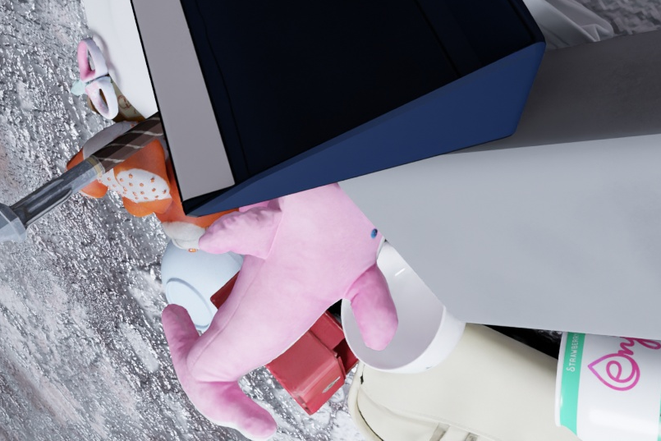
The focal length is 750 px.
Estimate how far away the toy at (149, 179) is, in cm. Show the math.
Opposite edges: (85, 141), (197, 244)
True size: about 14.6 cm
Size in pixels = sqrt((197 - 85)^2 + (244 - 141)^2) = 152 px
Distance = focal length * true size / size in pixels = 750 * 14.6 / 152 = 72.0 cm
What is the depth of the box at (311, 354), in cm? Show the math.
Opposite edges: (235, 274), (339, 388)
True size: about 14.7 cm
Size in pixels = sqrt((339 - 235)^2 + (388 - 274)^2) = 154 px
Distance = focal length * true size / size in pixels = 750 * 14.7 / 154 = 71.6 cm
